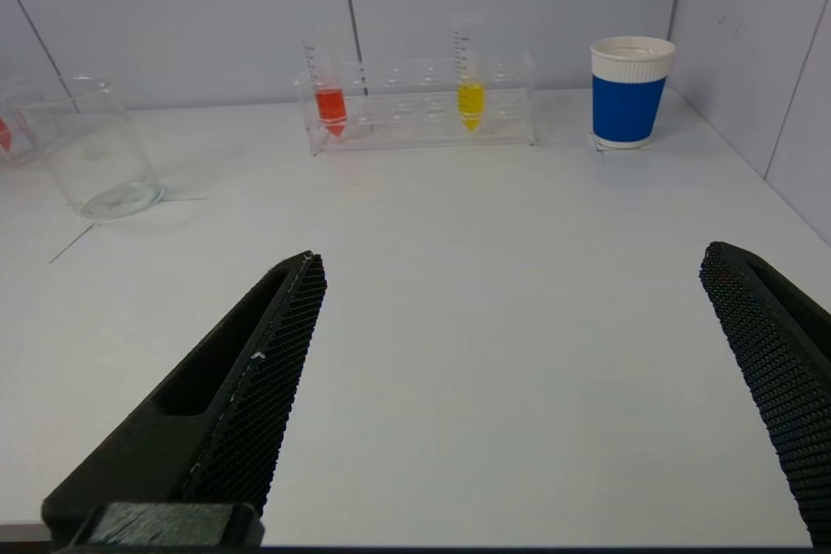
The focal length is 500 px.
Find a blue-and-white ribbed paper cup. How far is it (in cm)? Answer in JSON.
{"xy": [629, 58], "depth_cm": 43.9}
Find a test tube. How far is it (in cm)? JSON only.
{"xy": [468, 66], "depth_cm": 49.8}
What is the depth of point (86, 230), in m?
0.429
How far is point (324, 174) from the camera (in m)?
0.490
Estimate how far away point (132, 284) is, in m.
0.363
